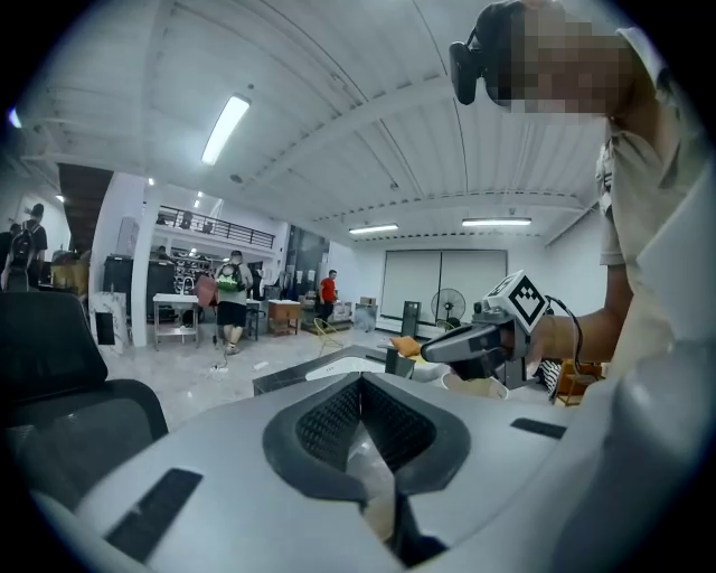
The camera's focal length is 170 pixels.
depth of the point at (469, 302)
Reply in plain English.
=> Somewhere near 4.00 m.
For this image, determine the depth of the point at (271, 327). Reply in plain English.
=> Its depth is about 3.48 m.
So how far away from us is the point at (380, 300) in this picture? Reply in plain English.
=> It's about 5.27 m away.
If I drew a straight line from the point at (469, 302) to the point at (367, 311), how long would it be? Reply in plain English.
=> roughly 2.88 m
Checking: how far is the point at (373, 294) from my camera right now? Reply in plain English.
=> The camera is 5.40 m from the point at (373, 294).
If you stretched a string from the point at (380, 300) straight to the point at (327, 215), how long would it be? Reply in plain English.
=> Somewhere around 2.97 m.
